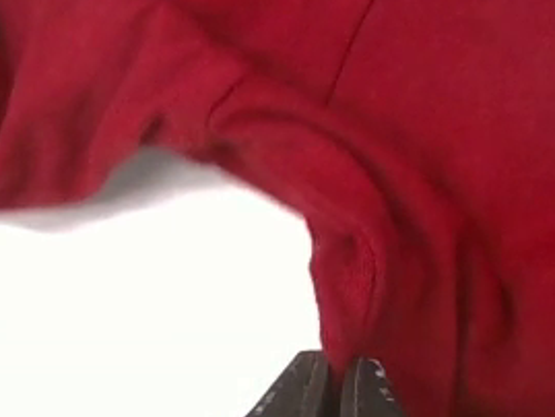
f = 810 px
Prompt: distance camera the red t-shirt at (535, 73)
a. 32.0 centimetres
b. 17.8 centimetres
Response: b. 17.8 centimetres

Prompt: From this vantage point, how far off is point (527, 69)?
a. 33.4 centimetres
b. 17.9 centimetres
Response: b. 17.9 centimetres

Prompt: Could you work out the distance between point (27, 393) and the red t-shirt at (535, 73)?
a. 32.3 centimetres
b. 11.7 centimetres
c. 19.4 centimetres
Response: c. 19.4 centimetres

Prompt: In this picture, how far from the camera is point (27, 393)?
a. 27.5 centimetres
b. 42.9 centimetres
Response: a. 27.5 centimetres

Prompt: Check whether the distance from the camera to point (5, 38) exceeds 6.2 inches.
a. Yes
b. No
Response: a. Yes

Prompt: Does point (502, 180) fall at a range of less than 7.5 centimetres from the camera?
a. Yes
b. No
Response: b. No

